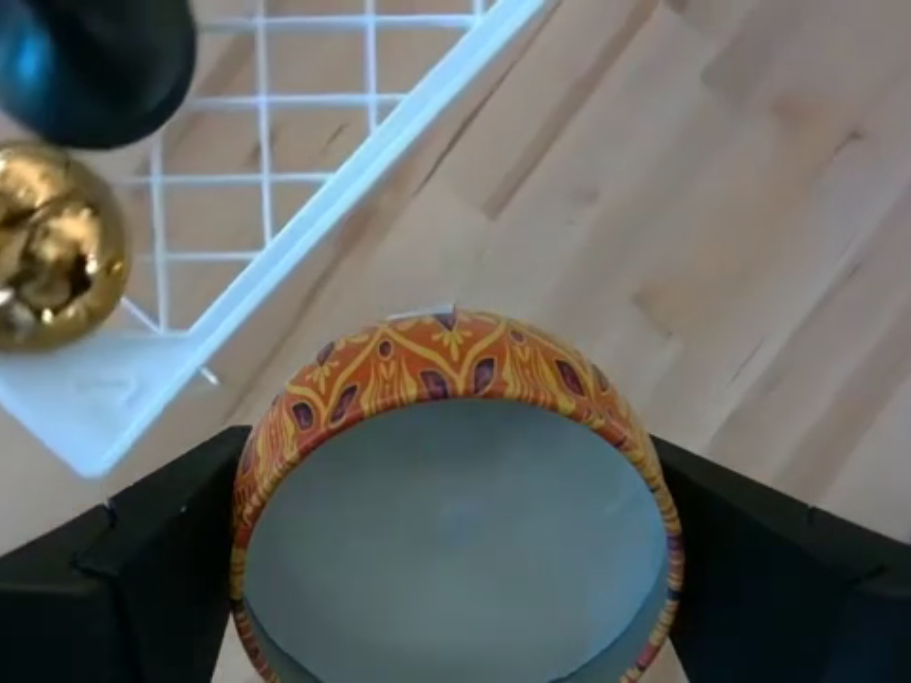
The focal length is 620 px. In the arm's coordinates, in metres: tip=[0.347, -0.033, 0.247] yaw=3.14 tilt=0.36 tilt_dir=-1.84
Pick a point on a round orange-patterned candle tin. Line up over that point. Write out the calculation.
Round orange-patterned candle tin: at (458, 549)
Spot straight below the gripper: (437, 454)
Error right in the picture ≈ -0.001 m
Error up in the picture ≈ -0.010 m
Picture right, in the arm's axes = (cos(yaw), sin(yaw)) = (cos(3.14), sin(3.14)) = (-1.000, 0.002)
Picture up, in the arm's axes = (-sin(yaw), cos(yaw)) = (-0.002, -1.000)
Move = error right × picture right + error up × picture up = -0.001 × (-1.000, 0.002) + (-0.010) × (-0.002, -1.000) = (0.001, 0.010) m
Goal = tip + move = (0.347, -0.033) + (0.001, 0.010) = (0.348, -0.023) m
Distance to move = √(0.001² + 0.010²) = 0.010 m
Lined up before the move (within 0.02 m)? 0.010 < 0.02, so yes
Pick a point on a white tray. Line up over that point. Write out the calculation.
White tray: at (86, 395)
Spot straight below the gripper: (437, 454)
Error right in the picture ≈ -0.096 m
Error up in the picture ≈ 0.005 m
Picture right, in the arm's axes = (cos(yaw), sin(yaw)) = (cos(3.14), sin(3.14)) = (-1.000, 0.002)
Picture up, in the arm's axes = (-sin(yaw), cos(yaw)) = (-0.002, -1.000)
Move = error right × picture right + error up × picture up = -0.096 × (-1.000, 0.002) + 0.005 × (-0.002, -1.000) = (0.096, -0.005) m
Goal = tip + move = (0.347, -0.033) + (0.096, -0.005) = (0.443, -0.038) m
Distance to move = √(0.096² + (-0.005)²) = 0.096 m
Lined up before the move (within 0.02 m)? 0.096 ≥ 0.02, so no
